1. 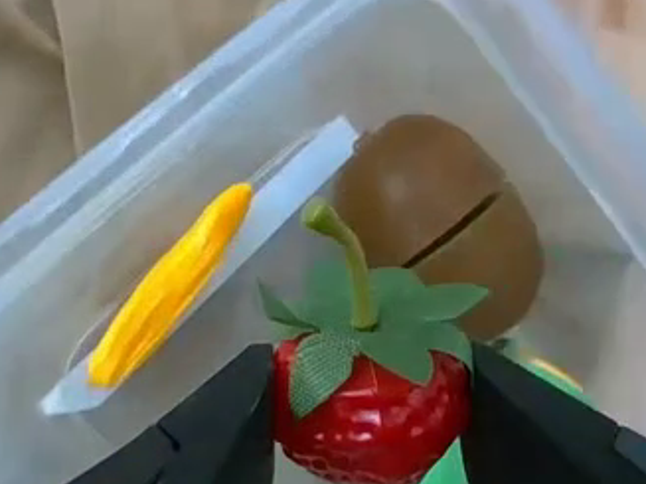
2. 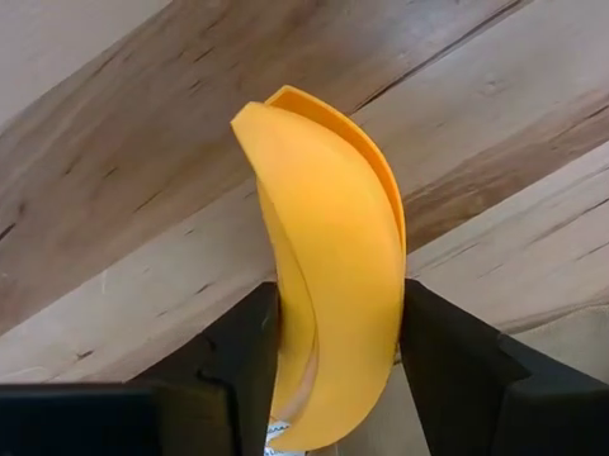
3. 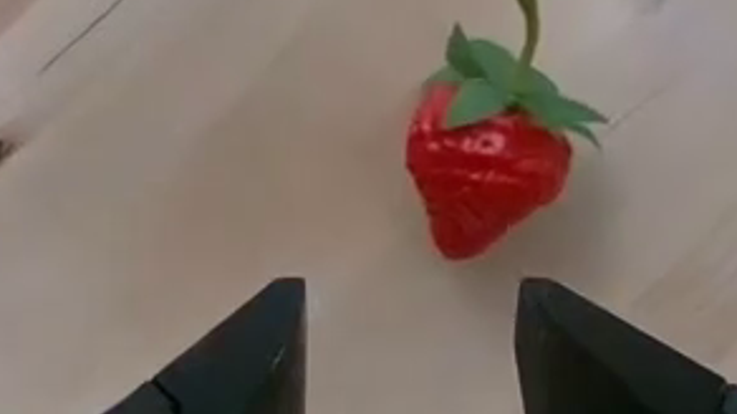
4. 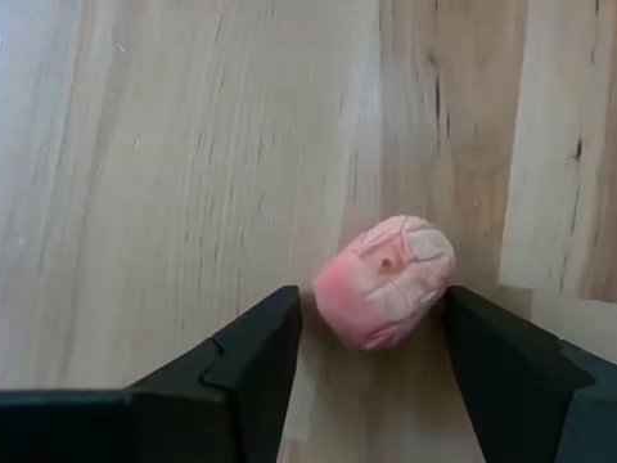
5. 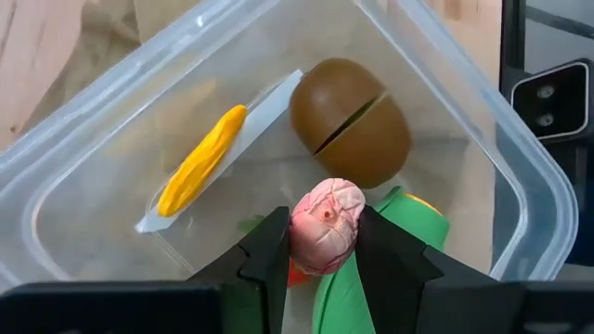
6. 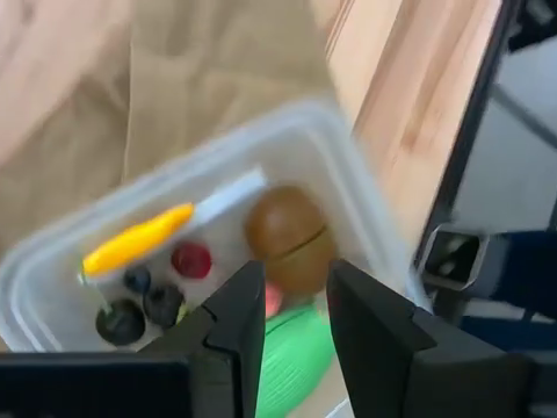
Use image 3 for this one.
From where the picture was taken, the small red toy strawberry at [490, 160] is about fifteen centimetres away.
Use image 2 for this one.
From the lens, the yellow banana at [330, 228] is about nine centimetres away.
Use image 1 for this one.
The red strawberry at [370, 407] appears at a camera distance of nine centimetres.
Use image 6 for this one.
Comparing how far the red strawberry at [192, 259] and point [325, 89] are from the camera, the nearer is the red strawberry at [192, 259].
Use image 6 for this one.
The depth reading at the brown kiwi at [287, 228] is twenty-one centimetres.
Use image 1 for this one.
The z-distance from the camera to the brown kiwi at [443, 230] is seventeen centimetres.
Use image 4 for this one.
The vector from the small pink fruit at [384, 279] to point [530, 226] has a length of five centimetres.
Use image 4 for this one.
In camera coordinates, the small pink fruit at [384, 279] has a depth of ten centimetres.
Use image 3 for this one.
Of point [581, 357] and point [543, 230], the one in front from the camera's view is point [581, 357].
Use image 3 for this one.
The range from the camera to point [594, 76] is eighteen centimetres.
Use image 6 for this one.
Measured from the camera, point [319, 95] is twenty-six centimetres away.
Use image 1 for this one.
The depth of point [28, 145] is eighteen centimetres.
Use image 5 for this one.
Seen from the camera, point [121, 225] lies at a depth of fifteen centimetres.
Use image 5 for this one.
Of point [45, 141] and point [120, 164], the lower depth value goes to point [45, 141].
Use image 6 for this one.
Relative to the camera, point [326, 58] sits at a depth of twenty-seven centimetres.
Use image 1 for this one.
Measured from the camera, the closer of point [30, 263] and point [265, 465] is point [265, 465].
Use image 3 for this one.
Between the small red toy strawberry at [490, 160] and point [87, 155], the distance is eight centimetres.
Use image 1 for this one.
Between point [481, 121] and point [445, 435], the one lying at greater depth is point [481, 121].
